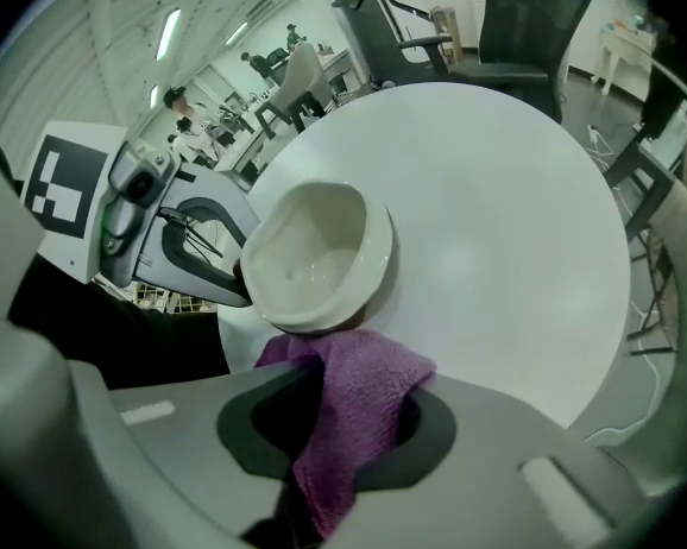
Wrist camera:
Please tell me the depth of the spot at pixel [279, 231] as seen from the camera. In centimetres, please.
Roughly 12.2 centimetres
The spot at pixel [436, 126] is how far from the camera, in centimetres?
Roughly 15.8 centimetres
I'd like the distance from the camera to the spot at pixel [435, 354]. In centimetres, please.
Roughly 11.3 centimetres
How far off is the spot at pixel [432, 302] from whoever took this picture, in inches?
Roughly 4.9 inches
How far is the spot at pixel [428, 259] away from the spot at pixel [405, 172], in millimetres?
Roughly 95 millimetres
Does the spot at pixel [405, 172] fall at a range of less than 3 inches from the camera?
Nope
